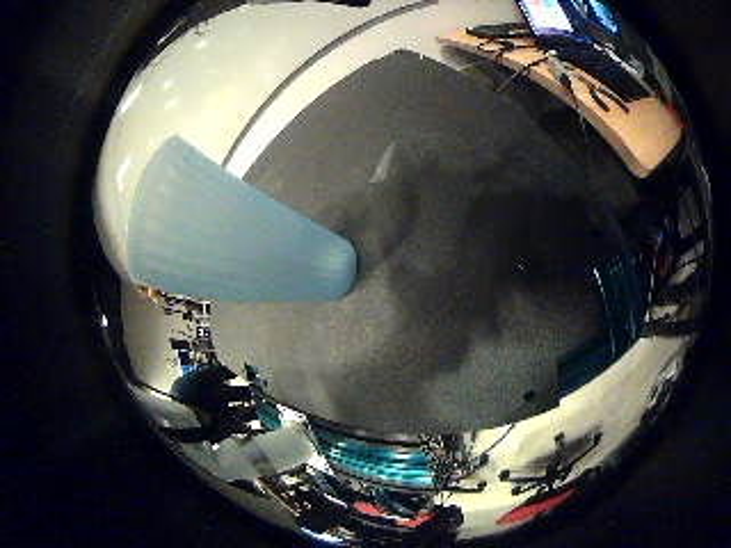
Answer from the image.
Question: Where in the image do you see the dark grey mat, and how far from the camera (in inches)? Answer 'N/A' if you can't see it.
Answer: (469,252), 5 inches

Question: In this picture, how far from the camera is the spot at pixel (398,359)? A rough figure will do.
Answer: 5 inches

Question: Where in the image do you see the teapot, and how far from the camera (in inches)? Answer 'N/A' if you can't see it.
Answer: N/A

Question: i need the depth for the spot at pixel (346,297)
A rough figure will do.
Answer: 6 inches

